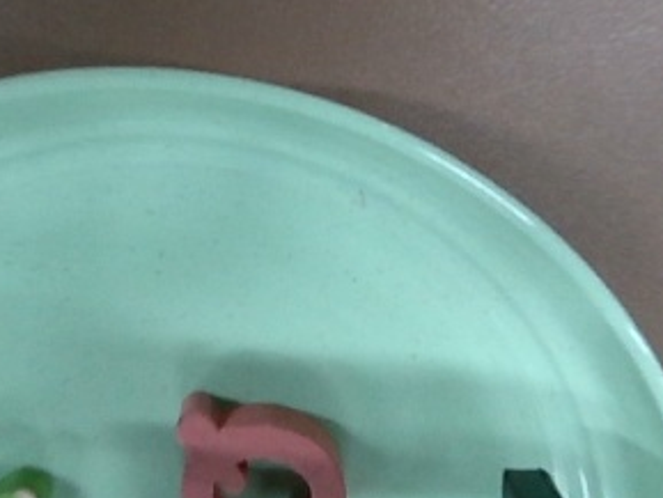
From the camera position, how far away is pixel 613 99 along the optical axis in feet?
0.524

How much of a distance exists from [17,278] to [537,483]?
3.92 inches

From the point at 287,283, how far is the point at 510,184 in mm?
45

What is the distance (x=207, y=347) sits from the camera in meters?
0.171

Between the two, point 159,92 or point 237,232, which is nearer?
point 159,92

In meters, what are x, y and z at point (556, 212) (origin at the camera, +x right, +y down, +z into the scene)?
(0.042, -0.007, 0.167)

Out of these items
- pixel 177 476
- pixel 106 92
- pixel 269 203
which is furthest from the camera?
pixel 177 476

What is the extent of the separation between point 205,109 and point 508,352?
72mm

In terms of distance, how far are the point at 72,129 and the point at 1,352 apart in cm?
5.0

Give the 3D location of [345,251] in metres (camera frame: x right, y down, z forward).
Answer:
(0.002, 0.000, 0.164)

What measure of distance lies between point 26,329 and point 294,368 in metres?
0.052

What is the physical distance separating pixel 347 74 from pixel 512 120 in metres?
0.031

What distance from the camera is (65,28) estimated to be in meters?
0.157

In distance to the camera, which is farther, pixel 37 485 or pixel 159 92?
pixel 37 485

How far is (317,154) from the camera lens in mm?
151

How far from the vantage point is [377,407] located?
0.573 feet

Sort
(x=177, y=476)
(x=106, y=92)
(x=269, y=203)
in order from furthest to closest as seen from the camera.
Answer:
(x=177, y=476), (x=269, y=203), (x=106, y=92)

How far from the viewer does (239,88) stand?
0.442ft

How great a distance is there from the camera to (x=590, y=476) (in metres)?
0.171

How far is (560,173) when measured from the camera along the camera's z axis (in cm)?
16.4

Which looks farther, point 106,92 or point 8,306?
point 8,306

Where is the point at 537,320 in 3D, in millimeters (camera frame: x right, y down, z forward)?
(36, 12, 160)

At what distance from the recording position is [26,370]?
0.173 m
